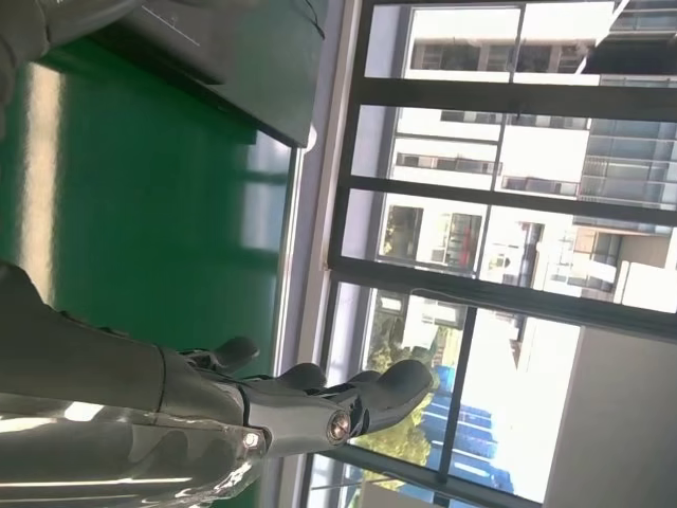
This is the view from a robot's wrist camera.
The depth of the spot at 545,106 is 2.61 m.
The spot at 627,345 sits 2.67 m from the camera.
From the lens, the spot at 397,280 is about 2.98 m away.
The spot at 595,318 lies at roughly 2.70 m from the camera.
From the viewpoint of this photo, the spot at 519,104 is 2.66 m away.
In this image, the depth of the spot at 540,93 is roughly 2.61 m.
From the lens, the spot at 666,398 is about 2.61 m away.
